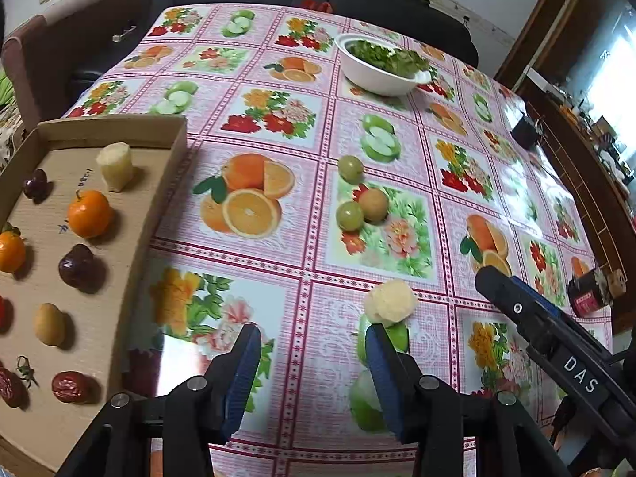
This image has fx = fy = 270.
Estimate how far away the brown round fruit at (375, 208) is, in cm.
22.4
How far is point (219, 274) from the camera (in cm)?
17.8
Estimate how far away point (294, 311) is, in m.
0.178
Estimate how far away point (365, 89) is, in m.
0.330
